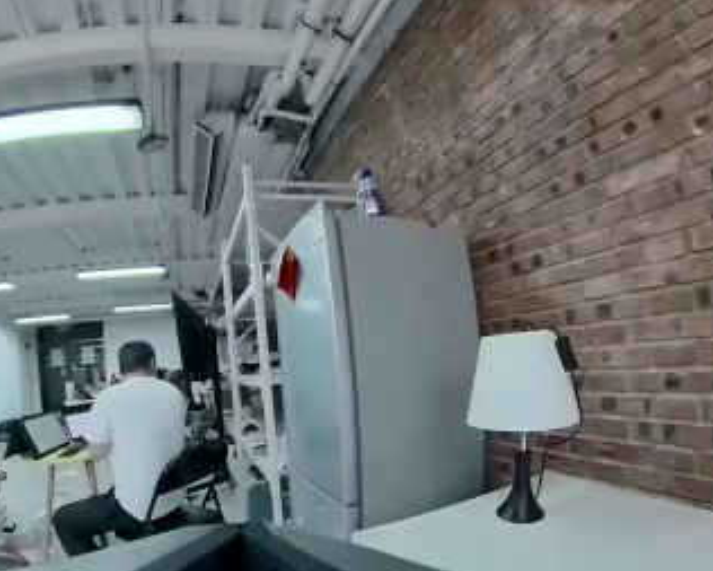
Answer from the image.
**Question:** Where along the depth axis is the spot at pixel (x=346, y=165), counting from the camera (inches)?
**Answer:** 81.6 inches

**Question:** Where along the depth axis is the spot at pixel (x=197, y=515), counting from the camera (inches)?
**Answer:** 45.9 inches

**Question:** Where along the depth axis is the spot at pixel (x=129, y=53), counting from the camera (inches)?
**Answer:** 52.4 inches

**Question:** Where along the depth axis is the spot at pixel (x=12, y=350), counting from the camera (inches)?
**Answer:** 108.4 inches

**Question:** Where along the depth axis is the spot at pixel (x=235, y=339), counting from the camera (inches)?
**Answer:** 86.0 inches

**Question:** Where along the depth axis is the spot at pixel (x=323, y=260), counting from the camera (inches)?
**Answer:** 37.0 inches

